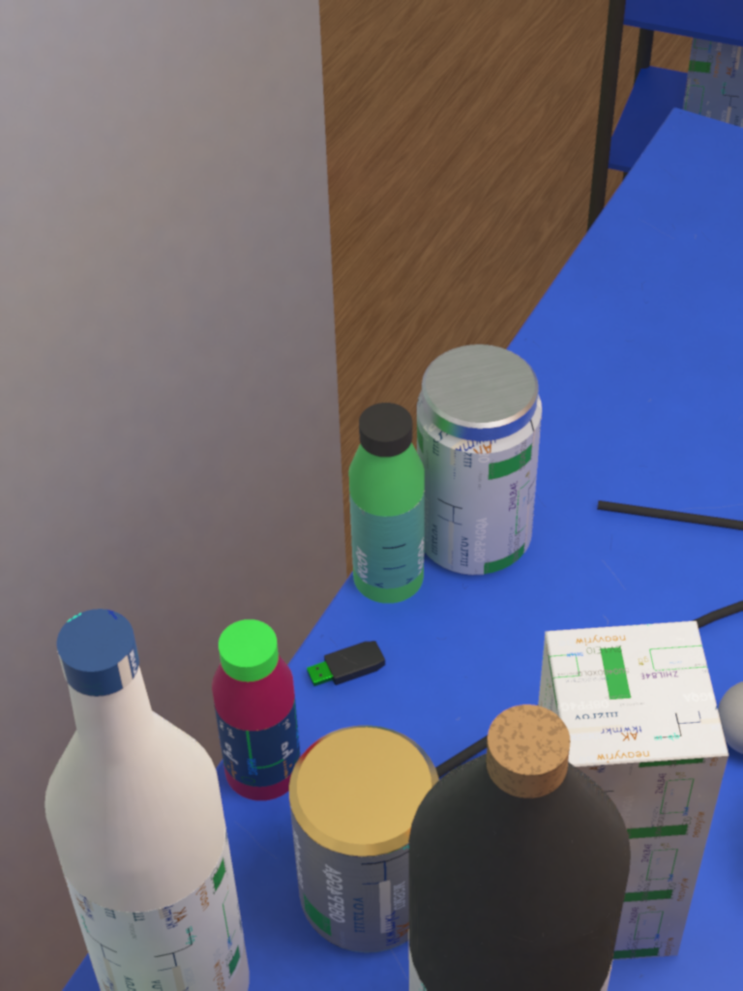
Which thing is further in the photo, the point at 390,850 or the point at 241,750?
the point at 241,750

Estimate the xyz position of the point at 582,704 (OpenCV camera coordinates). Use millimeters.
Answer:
(95, 93, 777)

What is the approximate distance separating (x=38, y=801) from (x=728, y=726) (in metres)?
0.793

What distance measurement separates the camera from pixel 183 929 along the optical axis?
78.7cm

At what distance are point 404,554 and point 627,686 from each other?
0.267 metres

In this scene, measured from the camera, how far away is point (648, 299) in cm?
123.1

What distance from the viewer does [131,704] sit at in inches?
27.21

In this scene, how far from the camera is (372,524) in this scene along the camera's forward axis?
1005 mm

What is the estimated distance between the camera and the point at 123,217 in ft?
4.370

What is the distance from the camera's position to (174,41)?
1.307 meters

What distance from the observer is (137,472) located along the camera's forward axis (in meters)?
1.508

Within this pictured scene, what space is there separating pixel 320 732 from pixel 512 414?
0.699ft

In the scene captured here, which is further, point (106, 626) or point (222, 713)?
point (222, 713)

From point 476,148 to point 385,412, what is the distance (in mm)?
1887

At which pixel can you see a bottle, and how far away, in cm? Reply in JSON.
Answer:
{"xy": [517, 868], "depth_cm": 64.8}

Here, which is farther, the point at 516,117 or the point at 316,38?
the point at 516,117

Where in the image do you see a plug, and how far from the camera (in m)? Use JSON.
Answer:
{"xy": [347, 664], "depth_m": 1.021}

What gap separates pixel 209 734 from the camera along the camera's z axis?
6.178 feet

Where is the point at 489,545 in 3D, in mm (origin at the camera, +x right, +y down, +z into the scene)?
(71, 30, 1045)
